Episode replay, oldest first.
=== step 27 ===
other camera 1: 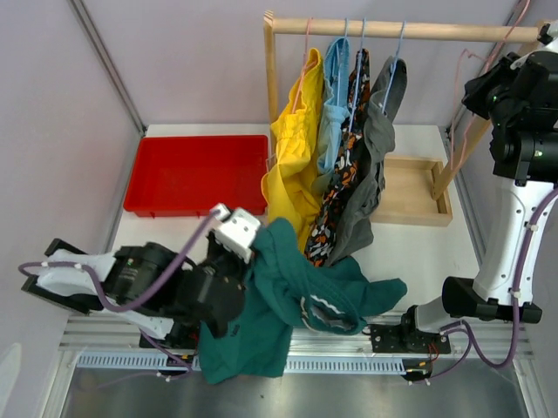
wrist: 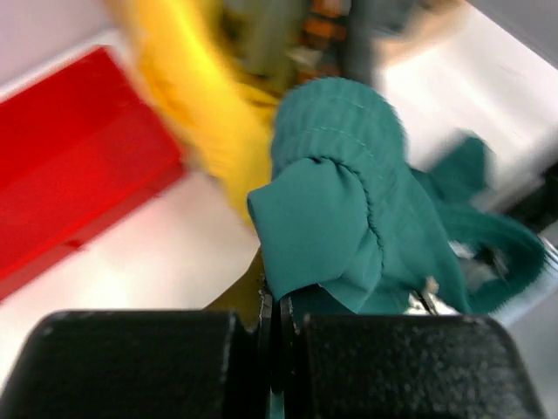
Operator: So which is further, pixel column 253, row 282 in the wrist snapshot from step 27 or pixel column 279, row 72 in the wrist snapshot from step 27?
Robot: Pixel column 279, row 72 in the wrist snapshot from step 27
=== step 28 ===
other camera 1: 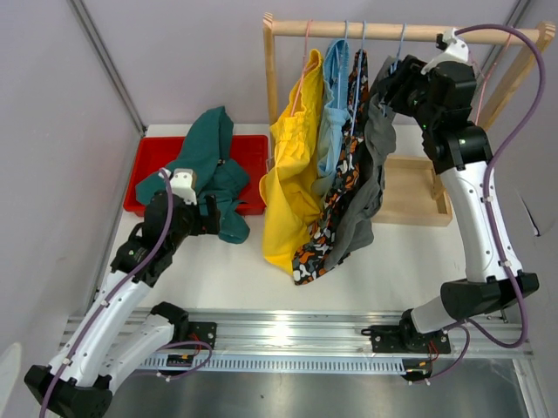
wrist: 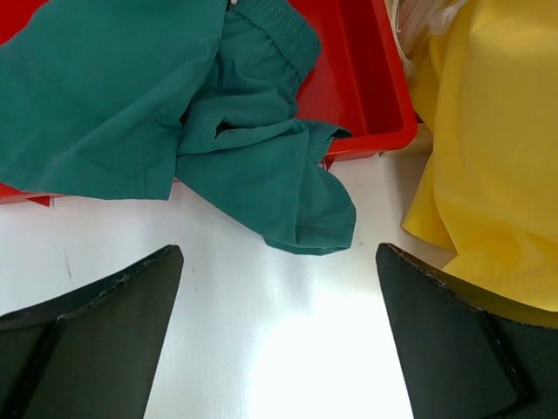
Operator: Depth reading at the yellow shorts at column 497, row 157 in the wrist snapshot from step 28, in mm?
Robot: Around 249 mm
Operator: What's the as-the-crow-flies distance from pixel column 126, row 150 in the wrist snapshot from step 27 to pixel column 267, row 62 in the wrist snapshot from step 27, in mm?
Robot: Around 329 mm
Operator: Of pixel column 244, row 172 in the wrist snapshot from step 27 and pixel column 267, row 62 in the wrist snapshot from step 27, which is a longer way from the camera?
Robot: Pixel column 267, row 62 in the wrist snapshot from step 27
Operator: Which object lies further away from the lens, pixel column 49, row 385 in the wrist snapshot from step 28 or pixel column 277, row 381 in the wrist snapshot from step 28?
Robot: Pixel column 277, row 381 in the wrist snapshot from step 28
